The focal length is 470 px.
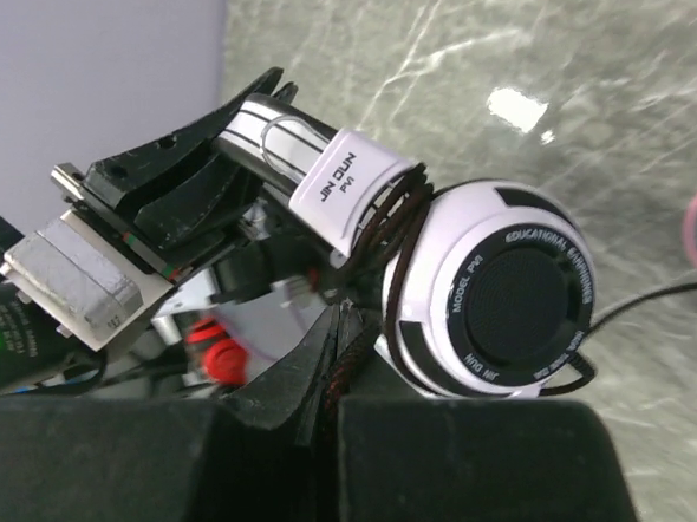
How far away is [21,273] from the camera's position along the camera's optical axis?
164 mm

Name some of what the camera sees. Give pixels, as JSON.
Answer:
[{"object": "ear cup", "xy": [502, 297]}, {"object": "black cable", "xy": [398, 232]}]

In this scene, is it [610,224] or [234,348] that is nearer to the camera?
[610,224]

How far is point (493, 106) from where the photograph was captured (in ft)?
1.246

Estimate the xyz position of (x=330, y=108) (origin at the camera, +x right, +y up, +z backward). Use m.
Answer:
(-0.021, 0.180, -0.544)

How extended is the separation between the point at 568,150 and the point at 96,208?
12.34 inches

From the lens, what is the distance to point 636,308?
333mm

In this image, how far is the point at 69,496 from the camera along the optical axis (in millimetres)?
30

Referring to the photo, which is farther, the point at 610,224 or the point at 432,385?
the point at 610,224

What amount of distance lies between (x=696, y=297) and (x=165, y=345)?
2.497 metres

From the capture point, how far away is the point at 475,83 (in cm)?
38.6

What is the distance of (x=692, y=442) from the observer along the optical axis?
32.7cm

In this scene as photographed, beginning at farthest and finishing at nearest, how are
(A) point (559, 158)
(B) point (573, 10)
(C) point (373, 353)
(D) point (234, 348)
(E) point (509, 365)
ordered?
(D) point (234, 348), (A) point (559, 158), (B) point (573, 10), (E) point (509, 365), (C) point (373, 353)

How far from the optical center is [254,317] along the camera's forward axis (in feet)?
2.880

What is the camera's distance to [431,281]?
162 mm

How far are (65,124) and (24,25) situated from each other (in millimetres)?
133

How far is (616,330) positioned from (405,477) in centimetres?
37.9

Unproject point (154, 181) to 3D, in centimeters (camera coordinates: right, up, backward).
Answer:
(-9.5, 3.9, -22.8)
